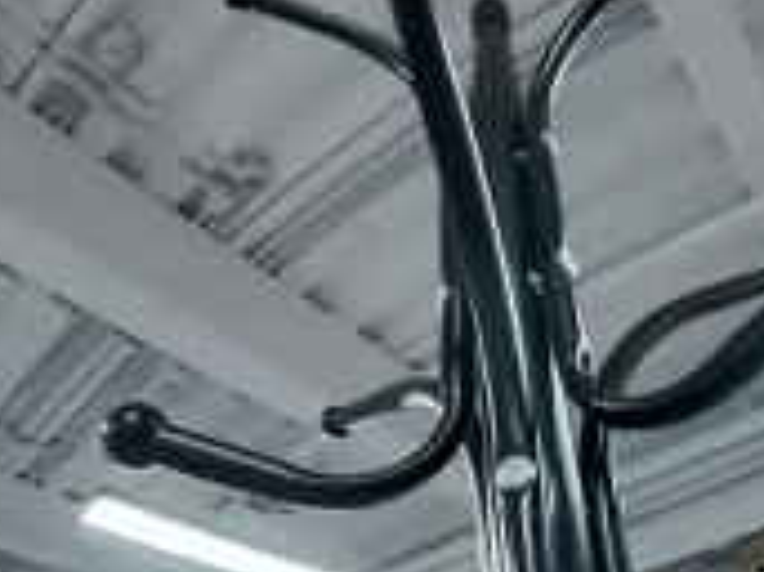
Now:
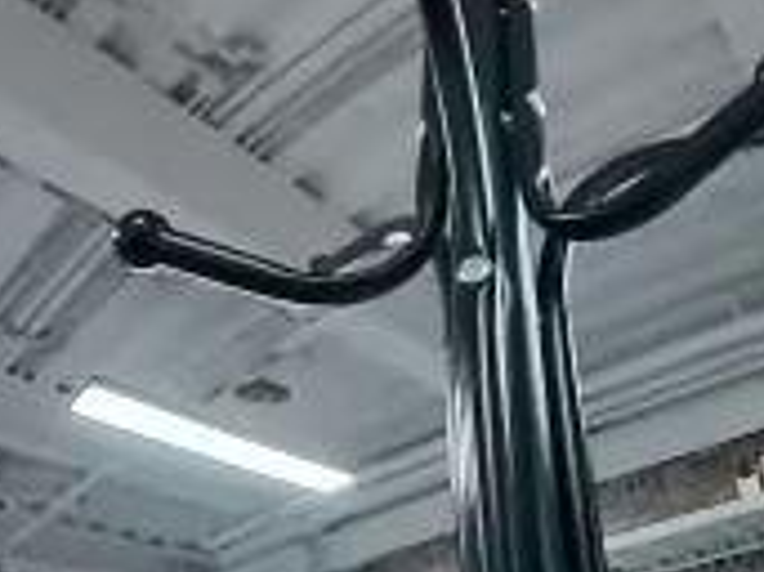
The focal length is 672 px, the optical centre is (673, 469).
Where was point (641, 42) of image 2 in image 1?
[638, 153]
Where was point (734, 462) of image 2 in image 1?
[750, 559]
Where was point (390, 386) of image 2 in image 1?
hidden
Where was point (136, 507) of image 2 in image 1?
out of view
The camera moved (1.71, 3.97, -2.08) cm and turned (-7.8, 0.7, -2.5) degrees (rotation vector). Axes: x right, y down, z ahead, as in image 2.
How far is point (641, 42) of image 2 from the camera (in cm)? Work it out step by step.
Match in image 1: (638, 153)
Lens distortion: too large to triangulate
Depth ≈ 177.8 cm
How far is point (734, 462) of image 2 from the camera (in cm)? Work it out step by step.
Match in image 1: (750, 559)
Lens distortion: small
Without the rotation = (750, 559) rotated by (7.8, -0.7, 2.5) degrees = (739, 470)
Shift in y = 470 - 462 = 8 px, too small to triangulate
Depth ≈ 306.4 cm
